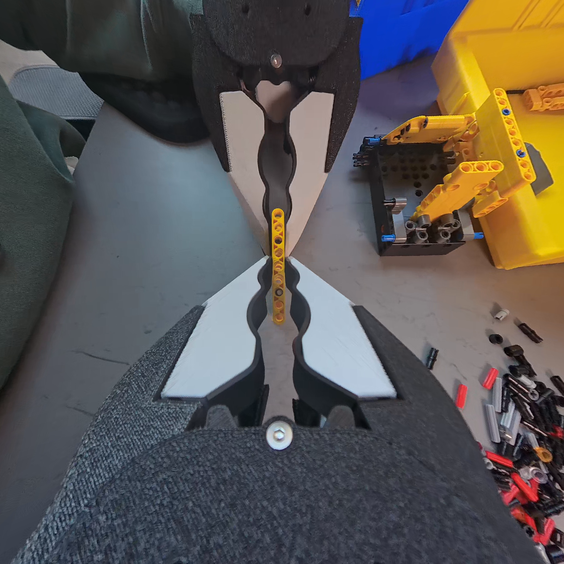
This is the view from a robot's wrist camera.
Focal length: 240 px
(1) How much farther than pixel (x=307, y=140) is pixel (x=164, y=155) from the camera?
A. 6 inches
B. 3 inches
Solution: B
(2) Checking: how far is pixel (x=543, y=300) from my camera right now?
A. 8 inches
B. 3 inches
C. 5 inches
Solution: A
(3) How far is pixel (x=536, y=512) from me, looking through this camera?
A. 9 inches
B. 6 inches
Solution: B
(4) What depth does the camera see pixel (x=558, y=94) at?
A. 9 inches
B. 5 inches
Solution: A
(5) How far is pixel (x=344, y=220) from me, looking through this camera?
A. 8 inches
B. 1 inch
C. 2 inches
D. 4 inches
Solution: A
